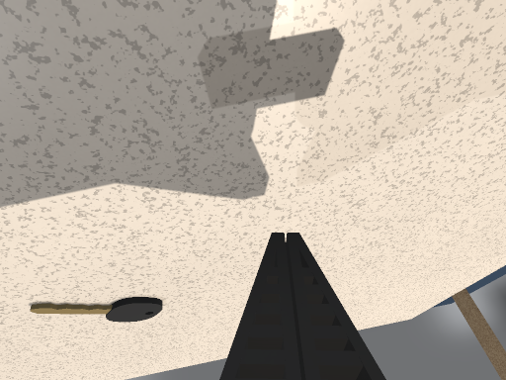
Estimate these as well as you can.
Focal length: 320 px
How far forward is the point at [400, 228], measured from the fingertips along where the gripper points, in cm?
4.2 centimeters more.
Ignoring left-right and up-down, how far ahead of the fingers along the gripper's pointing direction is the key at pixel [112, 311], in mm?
Estimated 14 millimeters.
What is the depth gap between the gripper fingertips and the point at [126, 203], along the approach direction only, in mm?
That'd be 5 millimeters.
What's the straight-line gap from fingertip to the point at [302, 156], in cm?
roughly 2.6 centimeters
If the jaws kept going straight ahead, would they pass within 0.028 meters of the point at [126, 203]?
Nope
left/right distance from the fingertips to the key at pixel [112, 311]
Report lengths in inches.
2.8 inches left, roughly.
